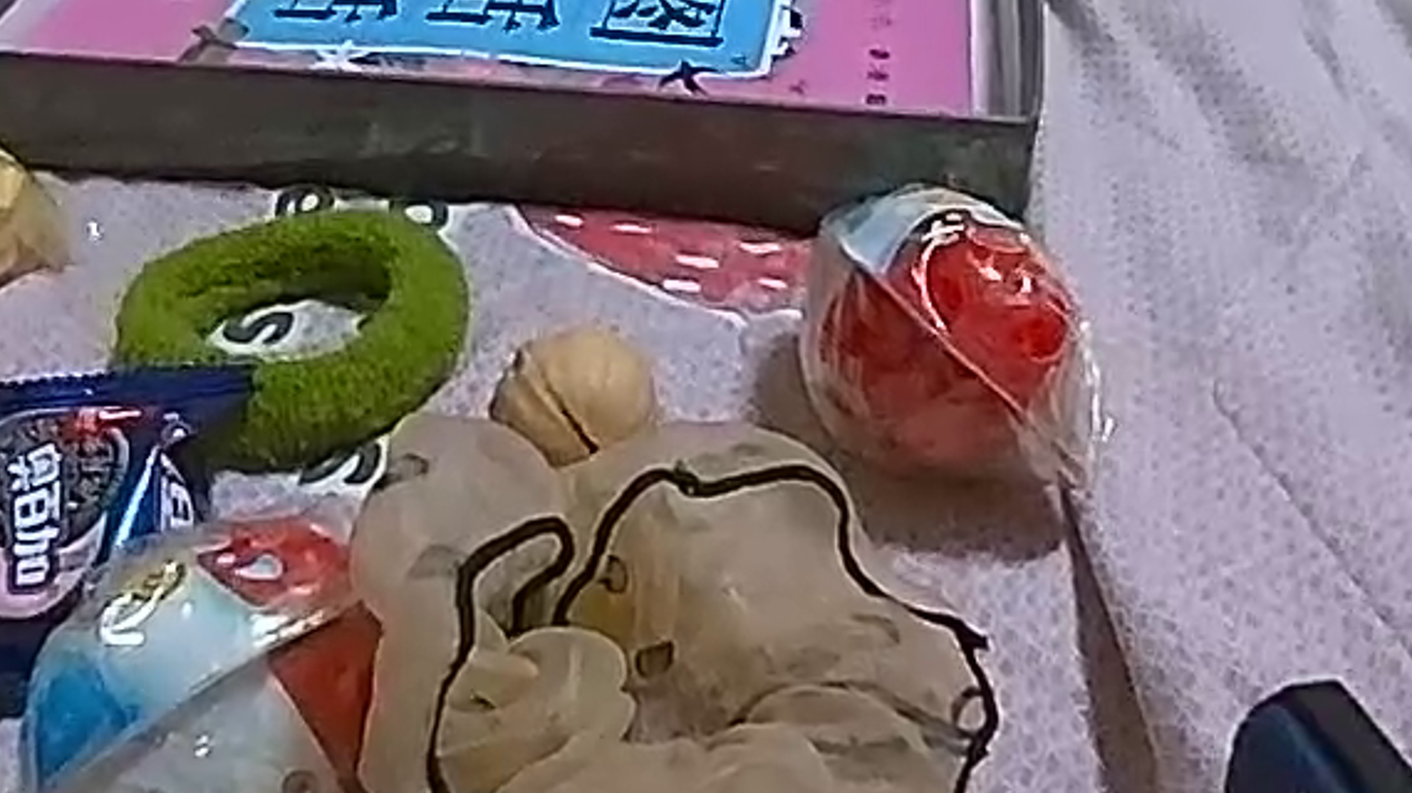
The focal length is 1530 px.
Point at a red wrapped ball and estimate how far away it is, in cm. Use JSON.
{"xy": [940, 350], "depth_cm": 25.9}
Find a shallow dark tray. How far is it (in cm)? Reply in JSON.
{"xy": [471, 154], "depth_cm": 38.1}
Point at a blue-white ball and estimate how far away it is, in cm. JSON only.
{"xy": [196, 712], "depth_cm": 19.4}
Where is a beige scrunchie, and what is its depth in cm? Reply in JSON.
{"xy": [692, 685], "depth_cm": 21.9}
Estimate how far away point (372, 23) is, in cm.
45.5
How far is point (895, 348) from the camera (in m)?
0.265
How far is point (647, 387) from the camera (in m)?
0.287
